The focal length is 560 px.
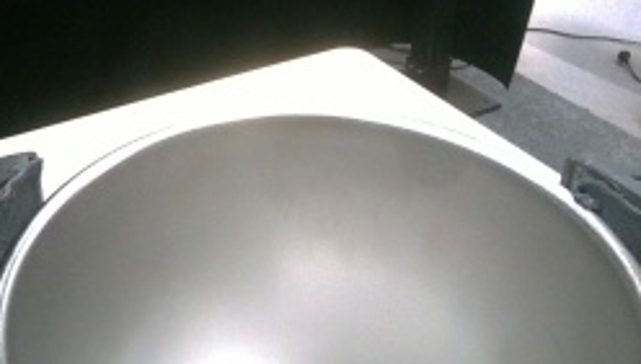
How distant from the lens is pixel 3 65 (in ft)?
2.34

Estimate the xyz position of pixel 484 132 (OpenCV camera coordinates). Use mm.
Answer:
(125, -39, 454)

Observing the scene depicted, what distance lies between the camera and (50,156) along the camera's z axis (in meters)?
0.42

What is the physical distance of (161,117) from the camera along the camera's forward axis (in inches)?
18.34

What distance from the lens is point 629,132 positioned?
1680mm

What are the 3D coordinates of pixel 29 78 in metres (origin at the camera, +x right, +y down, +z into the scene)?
(-0.415, -0.147, 0.746)

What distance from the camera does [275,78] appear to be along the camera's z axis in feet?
1.71

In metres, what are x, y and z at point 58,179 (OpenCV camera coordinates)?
(-0.196, -0.001, 0.399)

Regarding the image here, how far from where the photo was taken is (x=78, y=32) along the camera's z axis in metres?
0.76

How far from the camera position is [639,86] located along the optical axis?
74.31 inches

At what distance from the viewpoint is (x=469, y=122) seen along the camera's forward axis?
1.531 feet

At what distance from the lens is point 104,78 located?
82.6 cm

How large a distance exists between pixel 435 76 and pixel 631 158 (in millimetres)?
553

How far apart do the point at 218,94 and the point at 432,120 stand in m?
0.19
